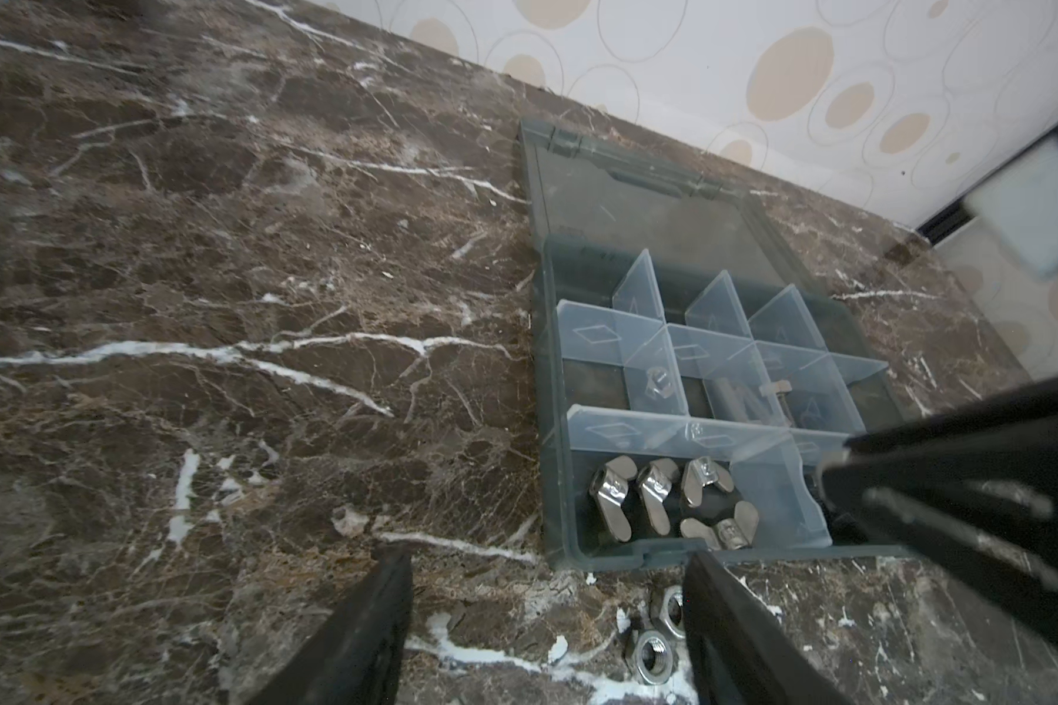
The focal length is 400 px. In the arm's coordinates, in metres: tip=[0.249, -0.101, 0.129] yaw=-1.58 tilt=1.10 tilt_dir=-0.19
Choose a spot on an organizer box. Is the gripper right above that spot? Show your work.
Organizer box: at (550, 427)
Going straight down, the gripper lands at: (455, 613)
Offset right in the image: about 0.035 m
Offset up in the image: about 0.079 m
Image right, in the arm's axes = (cos(yaw), sin(yaw)) = (cos(-1.58), sin(-1.58)) = (-0.009, -1.000)
Image up, in the arm's axes = (-sin(yaw), cos(yaw)) = (1.000, -0.009)
Move = offset right * image right + offset up * image up = 0.035 * (-0.009, -1.000) + 0.079 * (1.000, -0.009) = (0.079, -0.036) m
Target = tip + move = (0.249, -0.101) + (0.079, -0.036) = (0.328, -0.137) m
Length of the move = sqrt(0.079^2 + (-0.036)^2) = 0.087 m
Lined up (within 0.02 m)? 0.087 >= 0.02, so no
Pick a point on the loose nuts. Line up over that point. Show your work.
Loose nuts: at (653, 652)
Going straight down, the gripper lands at: (455, 613)
Offset right in the image: about 0.107 m
Offset up in the image: about -0.015 m
Image right, in the arm's axes = (cos(yaw), sin(yaw)) = (cos(-1.58), sin(-1.58)) = (-0.009, -1.000)
Image up, in the arm's axes = (-sin(yaw), cos(yaw)) = (1.000, -0.009)
Move = offset right * image right + offset up * image up = 0.107 * (-0.009, -1.000) + (-0.015) * (1.000, -0.009) = (-0.016, -0.107) m
Target = tip + move = (0.249, -0.101) + (-0.016, -0.107) = (0.233, -0.208) m
Length of the move = sqrt((-0.016)^2 + (-0.107)^2) = 0.108 m
Lined up already (within 0.02 m)? 0.108 >= 0.02, so no
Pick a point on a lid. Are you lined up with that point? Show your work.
Lid: at (658, 202)
Going straight down, the gripper lands at: (455, 613)
Offset right in the image: about 0.178 m
Offset up in the image: about 0.364 m
Image right, in the arm's axes = (cos(yaw), sin(yaw)) = (cos(-1.58), sin(-1.58)) = (-0.009, -1.000)
Image up, in the arm's axes = (-sin(yaw), cos(yaw)) = (1.000, -0.009)
Move = offset right * image right + offset up * image up = 0.178 * (-0.009, -1.000) + 0.364 * (1.000, -0.009) = (0.362, -0.181) m
Target = tip + move = (0.249, -0.101) + (0.362, -0.181) = (0.611, -0.282) m
Length of the move = sqrt(0.362^2 + (-0.181)^2) = 0.405 m
Lined up (within 0.02 m)? 0.405 >= 0.02, so no
